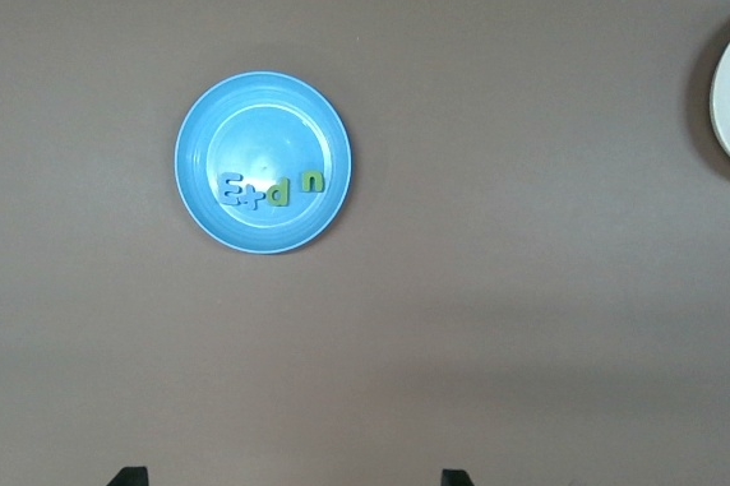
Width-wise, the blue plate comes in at 19.8 cm.
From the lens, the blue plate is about 57.4 cm away.
